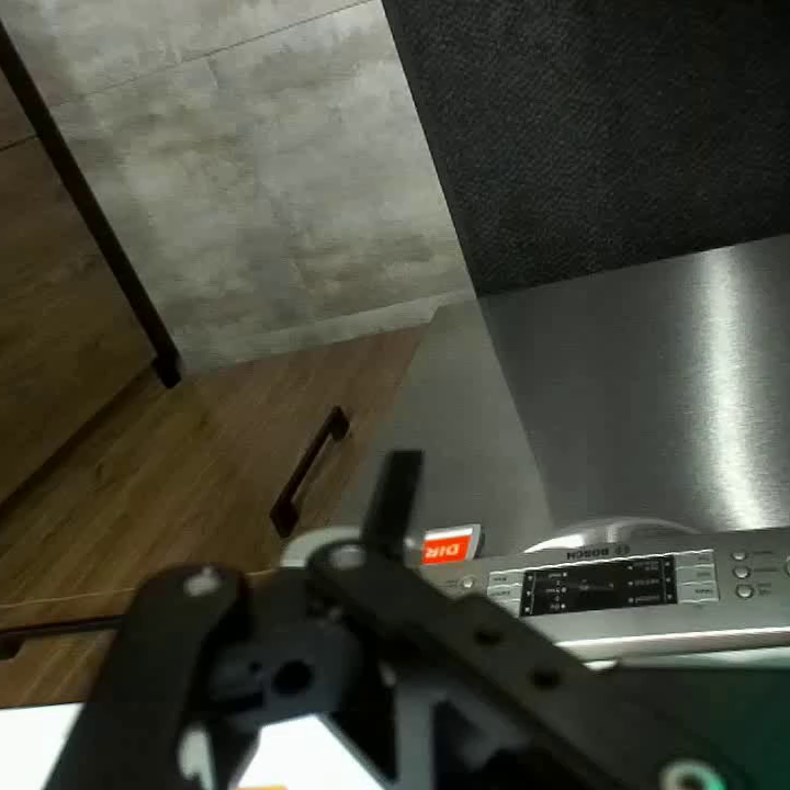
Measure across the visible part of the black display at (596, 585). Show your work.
Real span ≈ 11.7 cm
Edge pixels: (522, 592), (674, 579)
Span in pixels = √((674 − 522)² + (592 − 579)²) = 153 px
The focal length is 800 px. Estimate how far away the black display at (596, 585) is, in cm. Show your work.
Distance from the camera = focal length × real span ÷ span in pixels = 800 × 11.7 ÷ 153 = 61.2 cm
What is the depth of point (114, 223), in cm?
138.6
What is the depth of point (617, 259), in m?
1.27
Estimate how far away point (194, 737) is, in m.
0.08
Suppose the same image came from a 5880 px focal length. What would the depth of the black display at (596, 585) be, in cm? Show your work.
Distance from the camera = focal length × real span ÷ span in pixels = 5880 × 11.7 ÷ 153 = 449.6 cm
